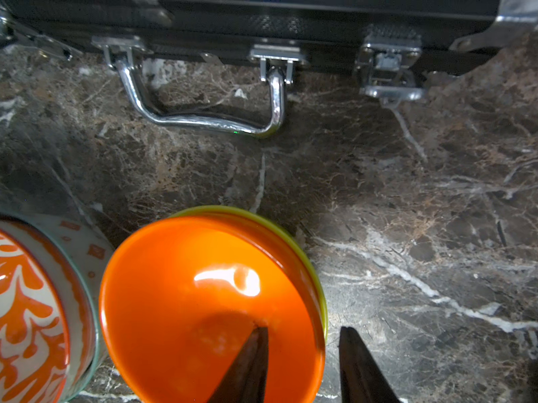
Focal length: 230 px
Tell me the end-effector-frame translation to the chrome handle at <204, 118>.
Left: 65 mm, up: 70 mm, forward: 96 mm

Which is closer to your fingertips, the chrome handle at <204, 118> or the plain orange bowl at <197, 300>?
The plain orange bowl

